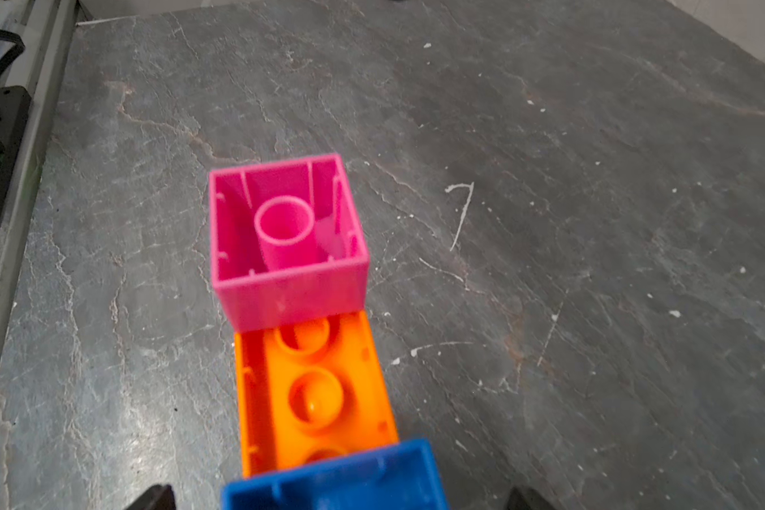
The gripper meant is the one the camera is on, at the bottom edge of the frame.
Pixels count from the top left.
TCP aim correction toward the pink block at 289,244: Left by 1.4 cm / up by 5.8 cm
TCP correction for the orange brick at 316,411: Left by 0.8 cm / up by 2.5 cm
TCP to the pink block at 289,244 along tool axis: 1.6 cm
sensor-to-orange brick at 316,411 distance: 8.7 cm
